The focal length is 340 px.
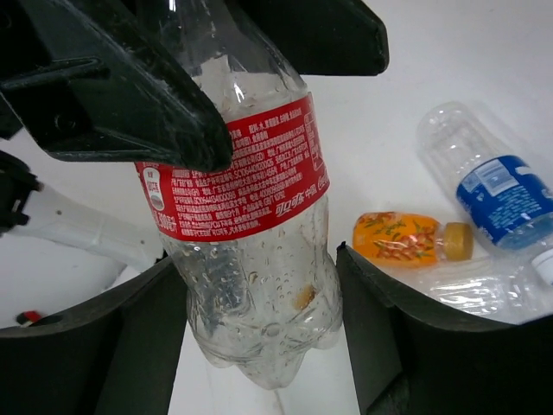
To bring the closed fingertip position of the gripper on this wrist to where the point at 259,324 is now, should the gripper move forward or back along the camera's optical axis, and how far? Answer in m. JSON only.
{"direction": "back", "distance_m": 0.029}

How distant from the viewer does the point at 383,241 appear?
0.364 metres

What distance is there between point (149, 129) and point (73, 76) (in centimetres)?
3.1

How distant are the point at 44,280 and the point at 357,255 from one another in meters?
1.208

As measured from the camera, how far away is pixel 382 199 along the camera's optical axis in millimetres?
454

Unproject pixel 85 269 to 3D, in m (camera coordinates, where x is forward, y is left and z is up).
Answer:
(1.039, 0.592, -0.182)

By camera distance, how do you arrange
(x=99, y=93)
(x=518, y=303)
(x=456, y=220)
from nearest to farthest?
(x=99, y=93) → (x=518, y=303) → (x=456, y=220)

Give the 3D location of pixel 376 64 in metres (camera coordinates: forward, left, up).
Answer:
(0.095, -0.027, 0.041)

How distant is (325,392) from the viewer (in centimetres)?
41.1

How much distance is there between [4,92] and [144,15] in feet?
0.155

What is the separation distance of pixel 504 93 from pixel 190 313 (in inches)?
16.89

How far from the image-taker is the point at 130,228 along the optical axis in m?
0.510

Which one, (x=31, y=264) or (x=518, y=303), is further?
(x=31, y=264)

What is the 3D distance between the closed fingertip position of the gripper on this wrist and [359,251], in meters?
0.255

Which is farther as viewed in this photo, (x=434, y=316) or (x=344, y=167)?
(x=344, y=167)

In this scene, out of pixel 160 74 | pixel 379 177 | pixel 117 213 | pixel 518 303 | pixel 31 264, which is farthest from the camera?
pixel 31 264

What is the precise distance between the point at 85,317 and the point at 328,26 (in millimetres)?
99

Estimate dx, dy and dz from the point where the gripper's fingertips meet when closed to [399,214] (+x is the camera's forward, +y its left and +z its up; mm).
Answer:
(229, -140, 14)

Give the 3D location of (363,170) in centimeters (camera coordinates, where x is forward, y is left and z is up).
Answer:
(49.5, -12.3, 5.7)

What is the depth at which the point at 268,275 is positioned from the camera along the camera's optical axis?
0.364 feet

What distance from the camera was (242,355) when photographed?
0.125 metres

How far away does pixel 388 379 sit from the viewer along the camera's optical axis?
0.080m

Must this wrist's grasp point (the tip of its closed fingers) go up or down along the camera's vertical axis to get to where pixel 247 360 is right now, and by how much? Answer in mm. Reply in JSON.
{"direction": "down", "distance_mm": 37}

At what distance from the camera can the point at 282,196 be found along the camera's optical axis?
0.100m

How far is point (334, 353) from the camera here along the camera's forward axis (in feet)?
1.382

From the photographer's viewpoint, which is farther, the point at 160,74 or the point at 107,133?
the point at 107,133

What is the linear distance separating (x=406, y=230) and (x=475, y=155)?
12.9 centimetres
